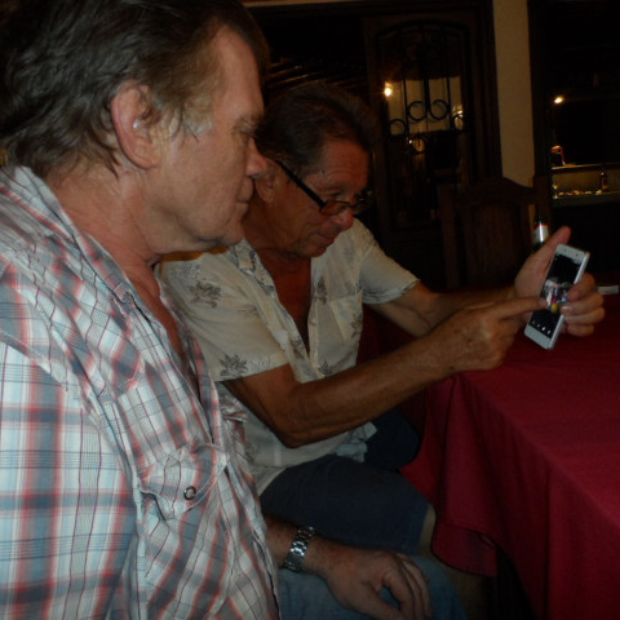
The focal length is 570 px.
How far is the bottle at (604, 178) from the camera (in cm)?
490.0
